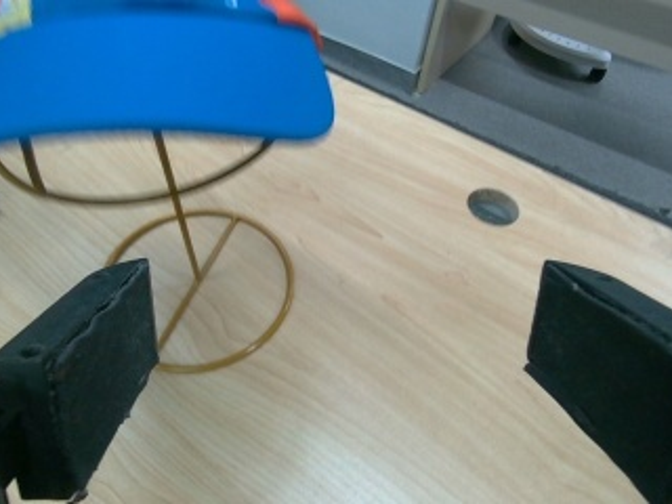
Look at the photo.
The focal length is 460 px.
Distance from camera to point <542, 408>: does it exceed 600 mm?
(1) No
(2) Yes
(1) No
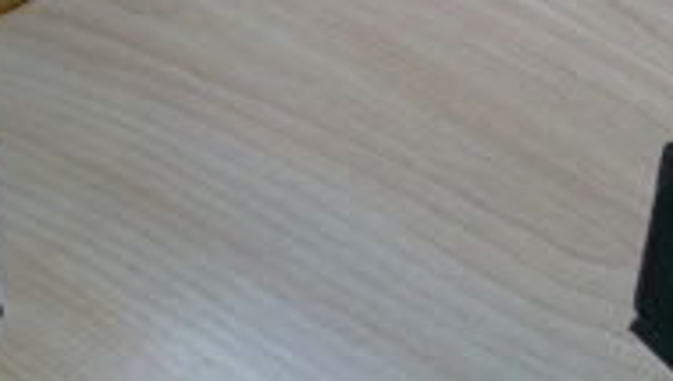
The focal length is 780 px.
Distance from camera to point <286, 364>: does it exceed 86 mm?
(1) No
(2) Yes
(2) Yes
